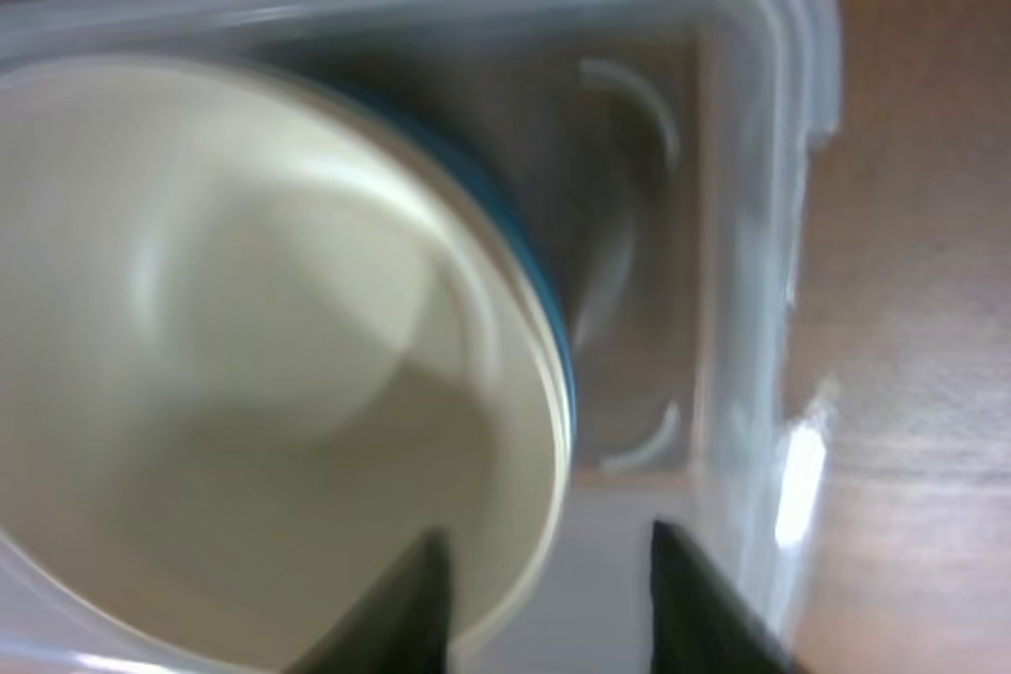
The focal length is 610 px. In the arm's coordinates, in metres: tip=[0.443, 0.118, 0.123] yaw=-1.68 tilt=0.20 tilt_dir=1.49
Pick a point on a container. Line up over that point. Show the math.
Container: pixel (641, 111)
Going straight down, the gripper lands at: (572, 414)
Offset right in the picture ≈ 0.006 m
Offset up in the picture ≈ 0.056 m
Picture right, in the arm's axes = (cos(yaw), sin(yaw)) = (cos(-1.68), sin(-1.68)) = (-0.109, -0.994)
Picture up, in the arm's axes = (-sin(yaw), cos(yaw)) = (0.994, -0.109)
Move = offset right × picture right + offset up × picture up = 0.006 × (-0.109, -0.994) + 0.056 × (0.994, -0.109) = (0.055, -0.012) m
New position = tip + move = (0.443, 0.118) + (0.055, -0.012) = (0.498, 0.106) m
Length of the move = √(0.055² + (-0.012)²) = 0.056 m
Lined up to begin with (within 0.02 m)? 0.056 ≥ 0.02, so no
